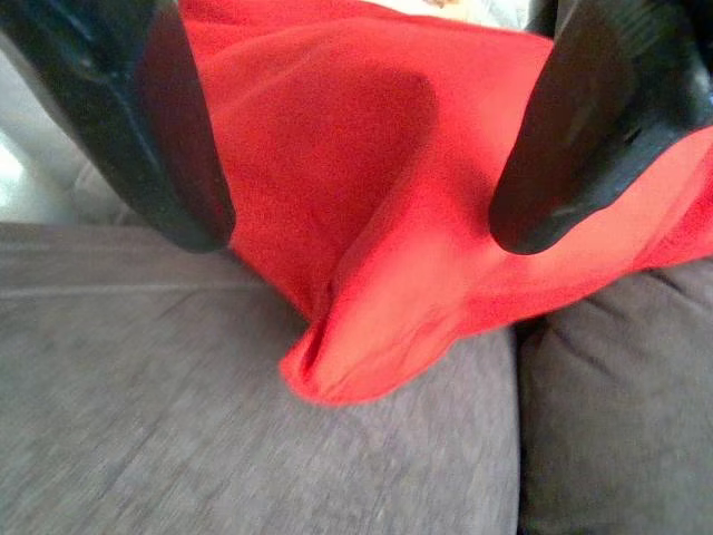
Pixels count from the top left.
Guess how far point (467, 194) is from the lens. Answer: 10.1 centimetres
Guess how far point (206, 433) is from the lens. Answer: 12.9 centimetres
Guess how far point (417, 301) is from the lens. Answer: 10.8 centimetres
Guess how far point (49, 505) is from the lens. Answer: 10.2 centimetres
Guess how far point (442, 422) is from the lens. Answer: 20.2 centimetres
Guess how far point (293, 78) is from the lens. Answer: 13.7 centimetres
What's the distance to point (157, 334) from the camera position? Answer: 13.6 centimetres
What's the 3D distance point (442, 422) to point (467, 194)? Answer: 13.5 centimetres
